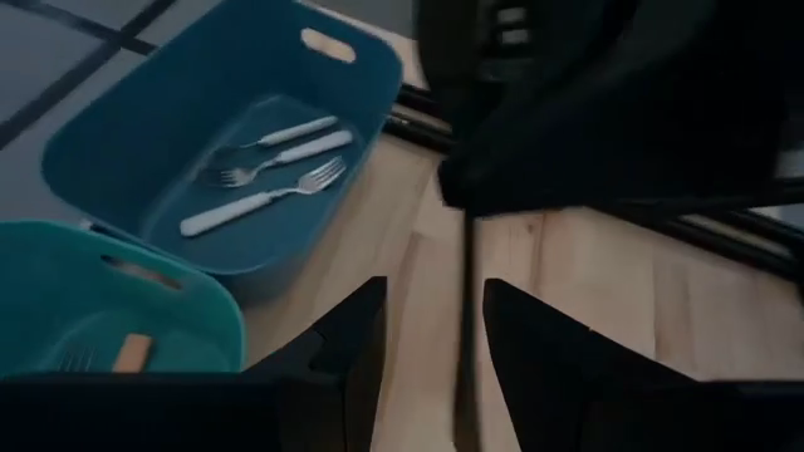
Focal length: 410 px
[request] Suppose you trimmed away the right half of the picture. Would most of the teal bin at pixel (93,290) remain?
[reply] yes
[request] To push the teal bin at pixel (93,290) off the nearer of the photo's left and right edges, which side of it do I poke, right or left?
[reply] right
